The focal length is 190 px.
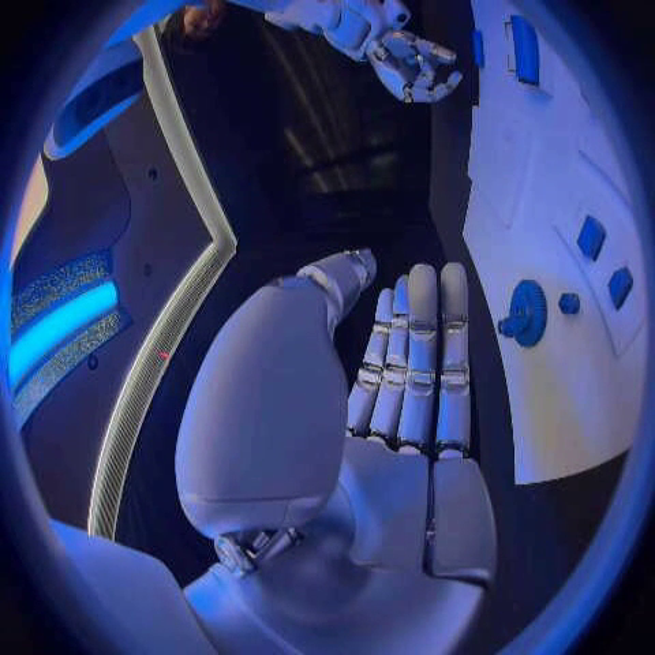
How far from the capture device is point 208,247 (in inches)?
45.25

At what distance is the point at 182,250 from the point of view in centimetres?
101.1

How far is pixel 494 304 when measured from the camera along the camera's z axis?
0.700 feet

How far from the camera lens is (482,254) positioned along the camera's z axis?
24.2cm

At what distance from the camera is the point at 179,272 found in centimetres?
102.3

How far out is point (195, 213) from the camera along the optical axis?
1027 millimetres
